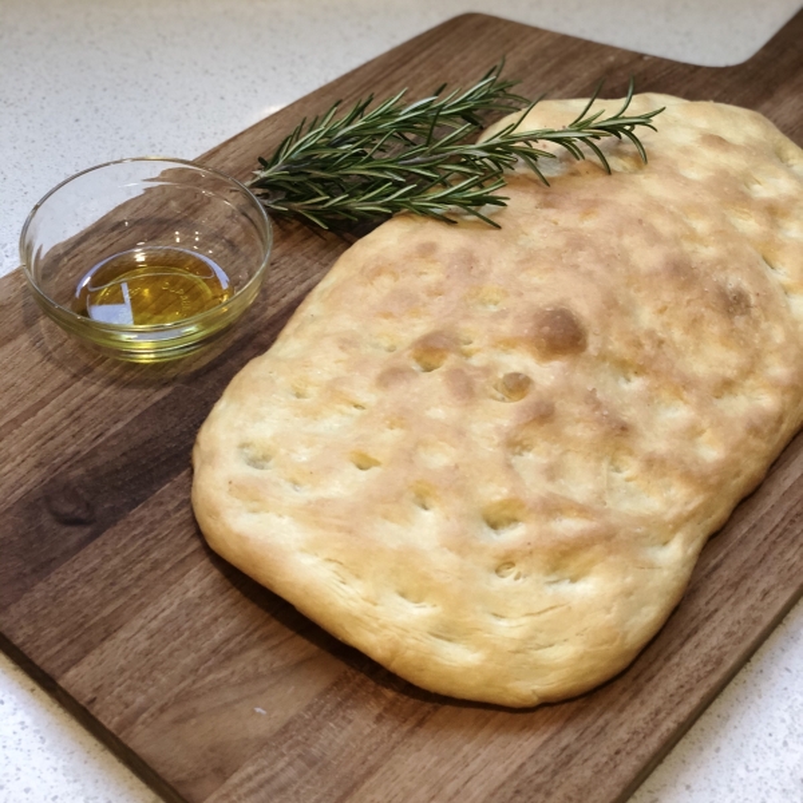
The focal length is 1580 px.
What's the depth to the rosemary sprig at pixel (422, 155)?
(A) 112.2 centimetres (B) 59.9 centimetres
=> (B) 59.9 centimetres
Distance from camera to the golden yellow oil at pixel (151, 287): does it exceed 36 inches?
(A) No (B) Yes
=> (A) No
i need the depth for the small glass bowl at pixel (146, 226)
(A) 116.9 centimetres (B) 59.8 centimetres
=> (B) 59.8 centimetres
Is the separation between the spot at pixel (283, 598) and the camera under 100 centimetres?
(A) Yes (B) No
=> (A) Yes
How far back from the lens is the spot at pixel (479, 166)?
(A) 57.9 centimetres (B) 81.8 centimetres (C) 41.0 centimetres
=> (A) 57.9 centimetres
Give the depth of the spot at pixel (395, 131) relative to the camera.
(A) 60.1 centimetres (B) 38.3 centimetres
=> (A) 60.1 centimetres
